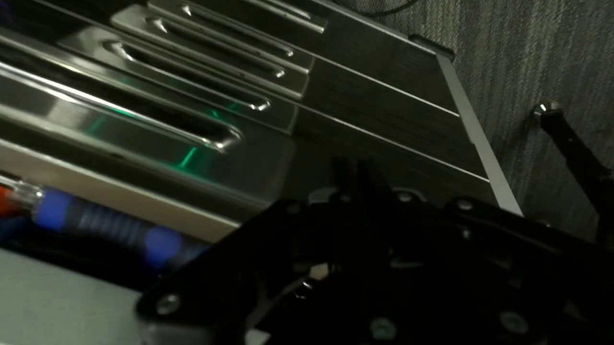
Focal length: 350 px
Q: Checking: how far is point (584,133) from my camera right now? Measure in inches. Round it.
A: From the viewpoint of this photo, point (584,133) is 44 inches away.
